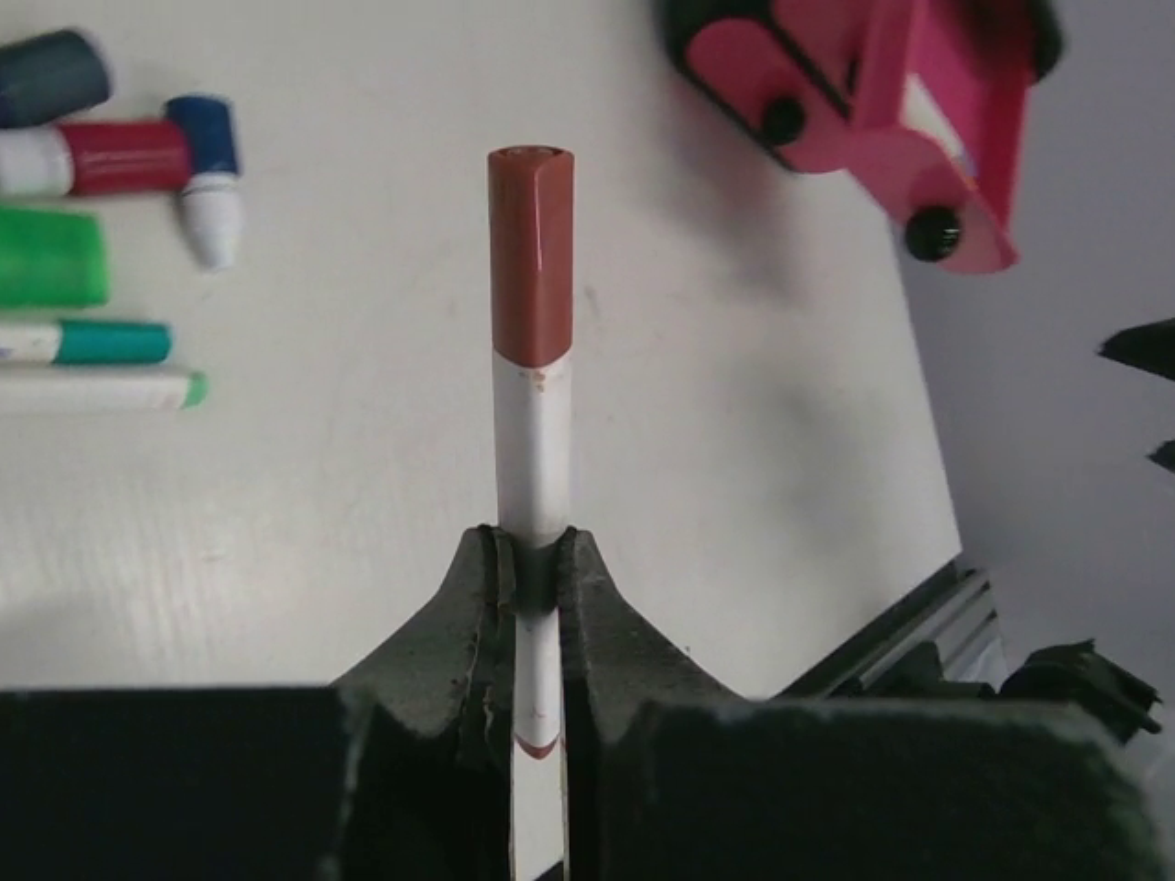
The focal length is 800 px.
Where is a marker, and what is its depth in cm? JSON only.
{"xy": [525, 169], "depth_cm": 10.6}
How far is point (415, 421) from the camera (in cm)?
30.1
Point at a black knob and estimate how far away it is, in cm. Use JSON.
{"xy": [931, 237], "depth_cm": 43.0}
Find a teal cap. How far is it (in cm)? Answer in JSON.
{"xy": [94, 340], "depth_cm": 21.3}
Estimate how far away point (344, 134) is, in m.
0.30
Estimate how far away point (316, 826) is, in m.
0.03
